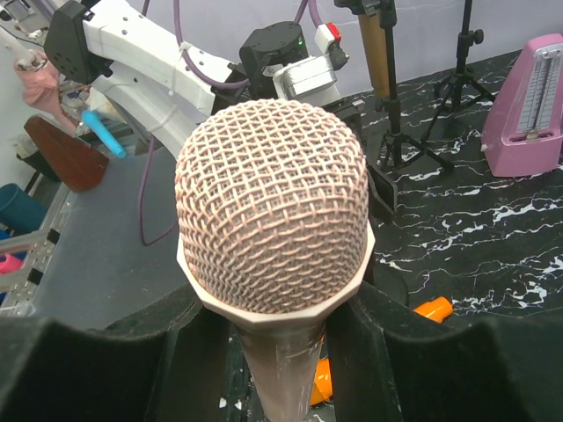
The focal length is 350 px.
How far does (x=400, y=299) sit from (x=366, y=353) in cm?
47.1

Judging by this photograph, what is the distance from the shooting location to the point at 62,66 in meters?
0.464

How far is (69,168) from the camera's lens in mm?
862

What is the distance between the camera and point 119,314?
0.641 metres

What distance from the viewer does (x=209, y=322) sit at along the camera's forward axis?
0.300ft

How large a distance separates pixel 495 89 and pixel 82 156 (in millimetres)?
968

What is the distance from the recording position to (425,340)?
0.043 metres

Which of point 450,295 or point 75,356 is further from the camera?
point 450,295

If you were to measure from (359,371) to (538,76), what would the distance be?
546 millimetres

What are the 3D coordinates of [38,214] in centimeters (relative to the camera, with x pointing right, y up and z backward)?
(-148.7, -0.3, -208.1)

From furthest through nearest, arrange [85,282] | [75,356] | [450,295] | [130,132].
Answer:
[130,132] > [85,282] > [450,295] > [75,356]

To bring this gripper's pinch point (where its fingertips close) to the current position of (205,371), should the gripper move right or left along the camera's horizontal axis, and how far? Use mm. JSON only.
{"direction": "left", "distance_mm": 18}

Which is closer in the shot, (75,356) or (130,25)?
(75,356)

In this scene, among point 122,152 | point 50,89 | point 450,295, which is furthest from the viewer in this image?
point 50,89

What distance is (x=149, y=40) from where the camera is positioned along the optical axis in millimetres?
419

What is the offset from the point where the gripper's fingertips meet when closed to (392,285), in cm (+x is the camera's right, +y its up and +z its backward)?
(16.8, -8.7, -36.9)

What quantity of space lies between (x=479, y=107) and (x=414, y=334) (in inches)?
29.37

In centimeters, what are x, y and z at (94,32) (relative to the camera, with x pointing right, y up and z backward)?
(-22.5, 21.9, -40.9)

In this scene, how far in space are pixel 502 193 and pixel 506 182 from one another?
0.97 inches

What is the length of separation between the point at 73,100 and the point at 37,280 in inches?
32.86

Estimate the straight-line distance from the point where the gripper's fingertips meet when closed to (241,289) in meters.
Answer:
0.077

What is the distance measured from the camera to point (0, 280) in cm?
76.9

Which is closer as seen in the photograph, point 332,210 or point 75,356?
point 75,356

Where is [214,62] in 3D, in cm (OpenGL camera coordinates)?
(-8.6, 19.3, -43.8)

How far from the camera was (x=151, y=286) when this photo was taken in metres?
0.658

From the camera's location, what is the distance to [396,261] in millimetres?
538

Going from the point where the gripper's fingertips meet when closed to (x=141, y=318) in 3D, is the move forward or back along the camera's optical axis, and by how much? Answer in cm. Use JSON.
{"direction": "back", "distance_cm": 7.2}
